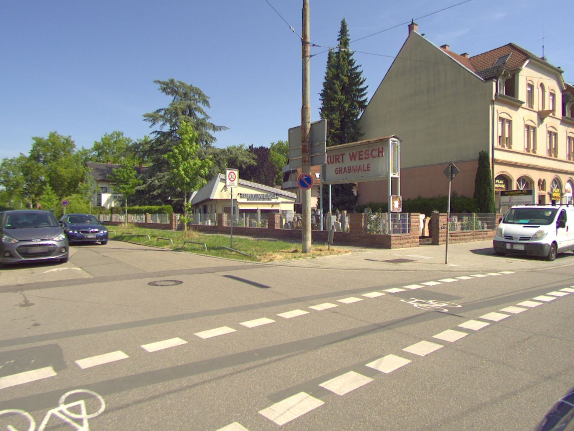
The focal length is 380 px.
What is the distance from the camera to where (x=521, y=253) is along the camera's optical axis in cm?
1382

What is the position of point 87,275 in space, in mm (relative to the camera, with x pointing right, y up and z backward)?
(-4597, -1337, -8552)

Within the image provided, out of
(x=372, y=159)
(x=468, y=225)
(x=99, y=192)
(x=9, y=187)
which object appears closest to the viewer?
(x=372, y=159)

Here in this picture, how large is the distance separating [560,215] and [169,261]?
14313 mm

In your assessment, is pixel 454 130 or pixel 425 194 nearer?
pixel 454 130

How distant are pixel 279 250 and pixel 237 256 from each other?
1981 millimetres

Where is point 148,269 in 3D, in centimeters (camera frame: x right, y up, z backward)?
(-348, -131, -942)

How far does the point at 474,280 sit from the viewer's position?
28.9ft

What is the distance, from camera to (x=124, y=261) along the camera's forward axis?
10.8m

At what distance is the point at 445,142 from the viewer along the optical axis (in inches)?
1155

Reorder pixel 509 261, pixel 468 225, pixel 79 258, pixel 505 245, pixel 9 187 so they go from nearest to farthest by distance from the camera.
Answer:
pixel 79 258 → pixel 509 261 → pixel 505 245 → pixel 468 225 → pixel 9 187

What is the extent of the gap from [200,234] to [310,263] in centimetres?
1243

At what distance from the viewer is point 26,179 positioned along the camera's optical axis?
248 feet

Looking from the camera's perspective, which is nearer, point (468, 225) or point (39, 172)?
point (468, 225)

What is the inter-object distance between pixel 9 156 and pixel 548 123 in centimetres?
8752

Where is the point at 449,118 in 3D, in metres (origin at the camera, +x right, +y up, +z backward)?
(12.25, 7.05, -29.78)

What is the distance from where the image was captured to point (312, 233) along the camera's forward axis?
18362 millimetres

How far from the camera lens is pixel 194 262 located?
36.2 ft

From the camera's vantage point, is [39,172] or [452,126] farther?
[39,172]

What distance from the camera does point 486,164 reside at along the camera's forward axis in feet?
87.5

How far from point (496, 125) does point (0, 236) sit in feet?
95.4

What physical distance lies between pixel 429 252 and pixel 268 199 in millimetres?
17483

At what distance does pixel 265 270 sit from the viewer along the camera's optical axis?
31.9 feet
